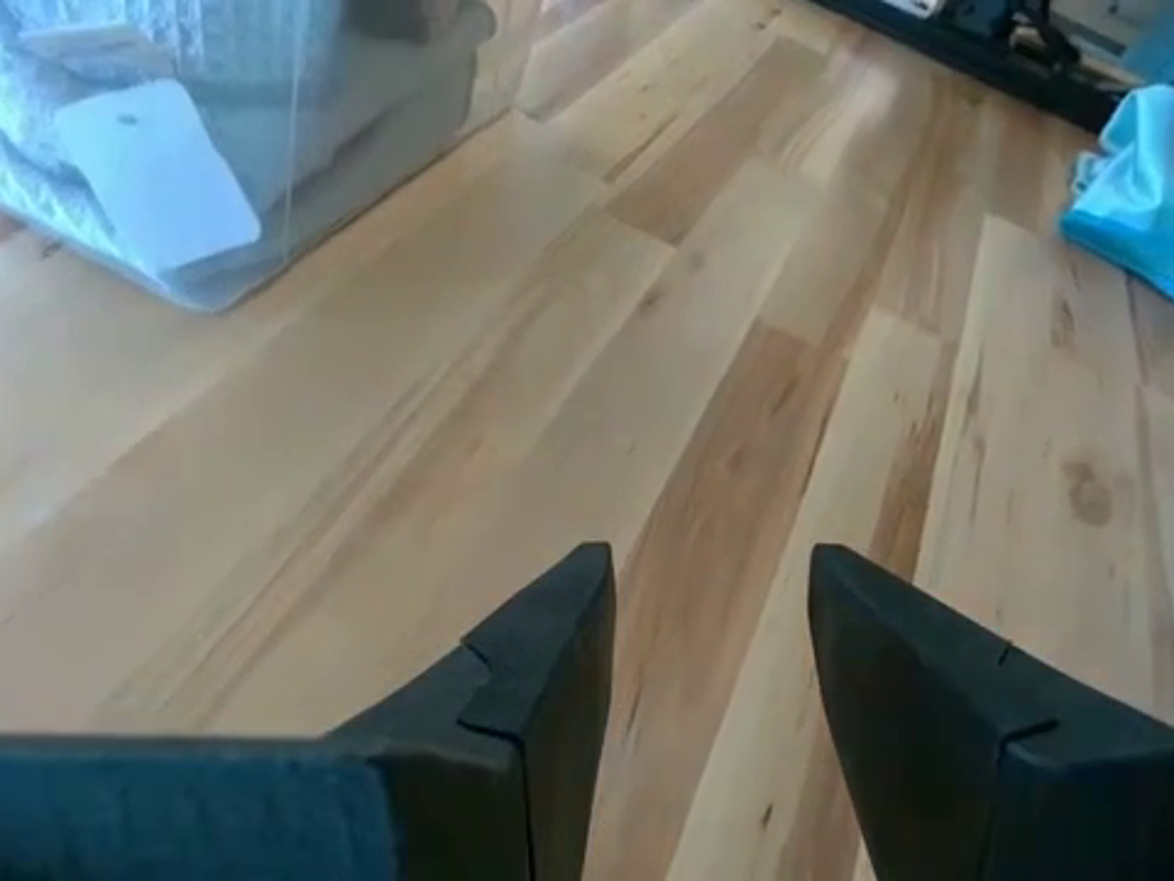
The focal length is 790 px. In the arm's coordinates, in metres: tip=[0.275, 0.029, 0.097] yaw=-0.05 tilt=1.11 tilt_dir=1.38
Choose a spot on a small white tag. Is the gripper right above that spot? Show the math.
Small white tag: pixel (145, 157)
Where the gripper would land: (576, 827)
Gap right in the picture: about -0.144 m
Gap up in the picture: about 0.150 m
Picture right, in the arm's axes = (cos(yaw), sin(yaw)) = (cos(-0.05), sin(-0.05)) = (0.999, -0.050)
Picture up, in the arm's axes = (-sin(yaw), cos(yaw)) = (0.050, 0.999)
Move = gap right * picture right + gap up * picture up = -0.144 * (0.999, -0.050) + 0.150 * (0.050, 0.999) = (-0.136, 0.157) m
New position = tip + move = (0.275, 0.029) + (-0.136, 0.157) = (0.139, 0.186) m
Distance to move = sqrt((-0.136)^2 + 0.157^2) = 0.208 m
Lined up (within 0.02 m)? 0.208 >= 0.02, so no
